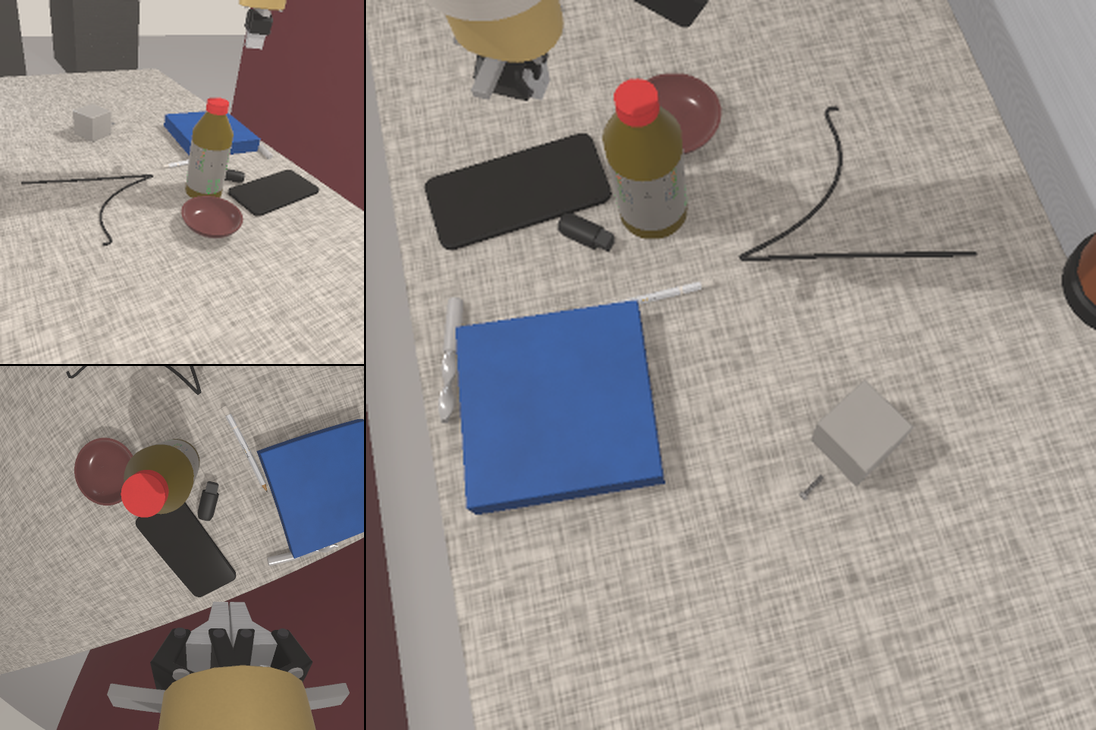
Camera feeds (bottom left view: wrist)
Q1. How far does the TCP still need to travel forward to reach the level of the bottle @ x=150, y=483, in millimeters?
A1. 63

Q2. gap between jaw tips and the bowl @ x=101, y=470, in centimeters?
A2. 25.6

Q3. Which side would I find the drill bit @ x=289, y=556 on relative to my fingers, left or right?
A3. right

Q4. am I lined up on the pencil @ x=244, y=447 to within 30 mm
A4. nope

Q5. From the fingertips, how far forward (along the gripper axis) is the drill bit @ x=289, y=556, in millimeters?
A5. 198

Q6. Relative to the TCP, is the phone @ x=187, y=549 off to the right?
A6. nope

